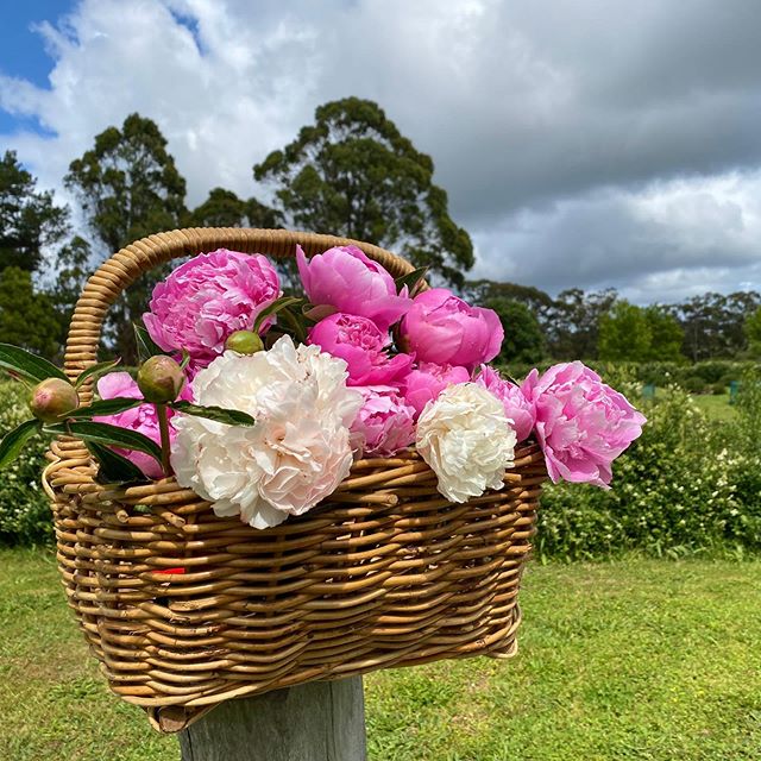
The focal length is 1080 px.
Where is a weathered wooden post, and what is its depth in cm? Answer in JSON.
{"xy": [282, 727], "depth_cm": 94.4}
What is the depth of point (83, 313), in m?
1.033
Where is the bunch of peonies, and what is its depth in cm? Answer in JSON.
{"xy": [356, 389], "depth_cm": 81.4}
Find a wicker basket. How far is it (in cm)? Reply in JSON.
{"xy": [287, 574], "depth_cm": 79.4}
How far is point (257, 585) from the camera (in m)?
0.801
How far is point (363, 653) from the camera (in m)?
0.862
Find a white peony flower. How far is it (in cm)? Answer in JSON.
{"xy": [276, 439], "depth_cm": 77.5}
